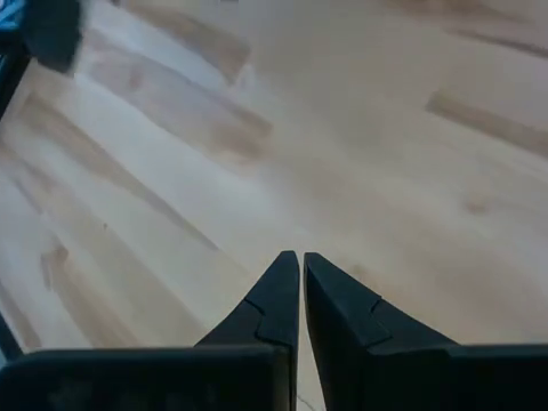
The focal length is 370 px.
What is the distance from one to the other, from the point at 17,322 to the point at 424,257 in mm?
346

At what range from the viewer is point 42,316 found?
0.31 meters

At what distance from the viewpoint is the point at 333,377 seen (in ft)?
0.24

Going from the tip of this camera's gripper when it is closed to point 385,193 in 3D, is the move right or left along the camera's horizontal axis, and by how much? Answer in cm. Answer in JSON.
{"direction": "right", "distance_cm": 4.9}

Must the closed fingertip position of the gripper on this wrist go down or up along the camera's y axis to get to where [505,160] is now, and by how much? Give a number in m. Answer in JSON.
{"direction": "up", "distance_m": 0.040}

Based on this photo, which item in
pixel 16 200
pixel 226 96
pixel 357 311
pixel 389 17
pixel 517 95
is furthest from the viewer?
pixel 16 200

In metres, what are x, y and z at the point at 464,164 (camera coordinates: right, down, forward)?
(0.094, -0.020, 0.182)

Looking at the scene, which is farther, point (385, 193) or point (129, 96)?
point (129, 96)

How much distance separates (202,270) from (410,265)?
0.429ft

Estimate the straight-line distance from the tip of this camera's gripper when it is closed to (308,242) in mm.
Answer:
105

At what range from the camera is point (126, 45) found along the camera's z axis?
328mm

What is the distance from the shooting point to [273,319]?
6.6 centimetres

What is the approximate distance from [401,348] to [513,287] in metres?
0.14

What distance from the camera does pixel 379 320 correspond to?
65 mm

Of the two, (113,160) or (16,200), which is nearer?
(113,160)

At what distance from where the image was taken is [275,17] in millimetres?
254

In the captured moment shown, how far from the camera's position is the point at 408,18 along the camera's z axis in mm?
209

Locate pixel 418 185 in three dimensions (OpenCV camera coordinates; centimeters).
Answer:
(7.5, -1.0, 19.1)

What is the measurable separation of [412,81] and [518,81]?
0.163 feet

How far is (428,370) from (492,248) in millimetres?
157

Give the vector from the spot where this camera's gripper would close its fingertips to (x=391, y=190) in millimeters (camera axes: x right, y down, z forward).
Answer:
(51, -27, 88)

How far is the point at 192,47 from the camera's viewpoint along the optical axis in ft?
0.94

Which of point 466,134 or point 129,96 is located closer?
point 466,134

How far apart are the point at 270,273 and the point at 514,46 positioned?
17.8cm

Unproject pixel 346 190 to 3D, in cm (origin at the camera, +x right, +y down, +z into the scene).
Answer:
(4.1, -0.9, 20.9)

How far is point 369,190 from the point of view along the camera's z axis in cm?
20.3

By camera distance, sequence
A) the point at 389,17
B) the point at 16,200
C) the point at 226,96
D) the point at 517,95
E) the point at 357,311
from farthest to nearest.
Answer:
the point at 16,200
the point at 226,96
the point at 389,17
the point at 517,95
the point at 357,311
